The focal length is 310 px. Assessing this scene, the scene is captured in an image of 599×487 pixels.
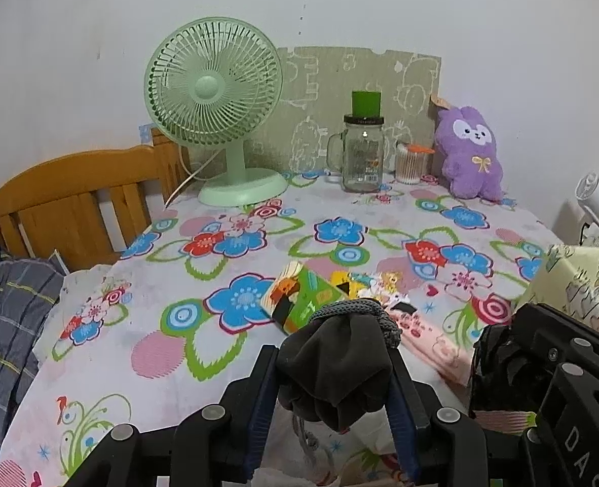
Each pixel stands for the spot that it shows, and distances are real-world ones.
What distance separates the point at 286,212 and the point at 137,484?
1.485ft

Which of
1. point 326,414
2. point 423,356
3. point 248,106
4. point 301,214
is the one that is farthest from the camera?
point 301,214

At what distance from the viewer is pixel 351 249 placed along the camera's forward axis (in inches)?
15.09

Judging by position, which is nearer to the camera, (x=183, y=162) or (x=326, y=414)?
(x=326, y=414)

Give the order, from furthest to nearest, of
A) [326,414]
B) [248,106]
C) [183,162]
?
[183,162] > [248,106] > [326,414]

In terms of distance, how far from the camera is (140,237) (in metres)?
0.45

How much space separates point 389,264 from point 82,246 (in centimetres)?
84.0

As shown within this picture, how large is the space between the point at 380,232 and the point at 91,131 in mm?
726

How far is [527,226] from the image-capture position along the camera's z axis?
1.423 feet

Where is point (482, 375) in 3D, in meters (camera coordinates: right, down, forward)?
(0.092, 0.066, 0.128)

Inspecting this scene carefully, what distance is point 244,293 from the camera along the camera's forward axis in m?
0.32

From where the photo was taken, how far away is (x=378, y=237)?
1.328 feet

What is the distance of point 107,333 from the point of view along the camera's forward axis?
27.0cm

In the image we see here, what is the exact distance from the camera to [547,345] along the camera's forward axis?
3.38 inches

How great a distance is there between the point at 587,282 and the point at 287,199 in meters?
0.46

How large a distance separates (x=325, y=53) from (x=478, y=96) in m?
0.35

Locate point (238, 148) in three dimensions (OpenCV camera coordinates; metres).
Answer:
(-0.112, -0.174, 0.546)

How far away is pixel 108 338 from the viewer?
263 millimetres

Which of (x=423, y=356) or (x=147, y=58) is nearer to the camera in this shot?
(x=423, y=356)

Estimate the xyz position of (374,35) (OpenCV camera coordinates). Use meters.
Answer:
(0.141, -0.434, 0.528)

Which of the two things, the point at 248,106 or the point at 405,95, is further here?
the point at 405,95

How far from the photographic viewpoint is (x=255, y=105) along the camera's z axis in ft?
1.41

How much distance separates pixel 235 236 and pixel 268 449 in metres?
0.31
